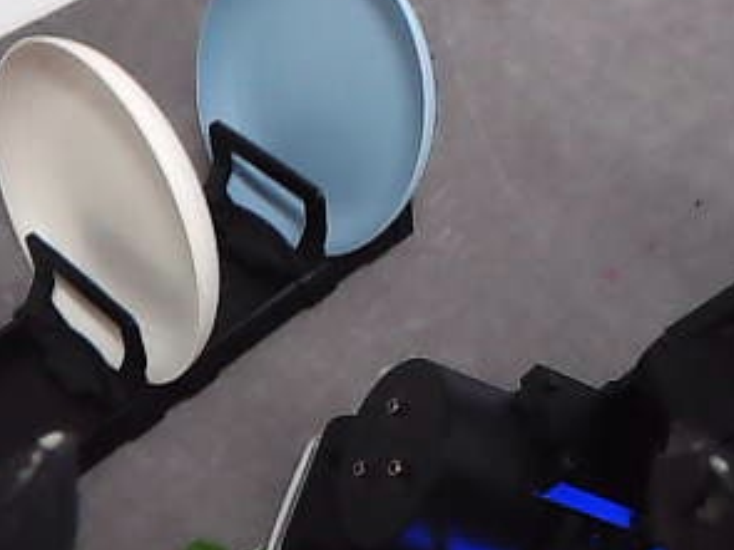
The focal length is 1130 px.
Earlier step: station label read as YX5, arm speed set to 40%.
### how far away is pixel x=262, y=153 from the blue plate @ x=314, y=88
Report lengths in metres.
0.054

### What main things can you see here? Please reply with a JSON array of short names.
["cream plate", "blue plate", "black rack", "black gripper", "grey surface"]

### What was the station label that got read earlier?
It was YX5

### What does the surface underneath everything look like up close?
It is a mottled grey with a few small dark and reddish specks.

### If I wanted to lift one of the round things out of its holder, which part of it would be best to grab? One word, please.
Rim

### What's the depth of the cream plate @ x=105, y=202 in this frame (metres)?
0.645

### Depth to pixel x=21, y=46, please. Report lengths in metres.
0.597

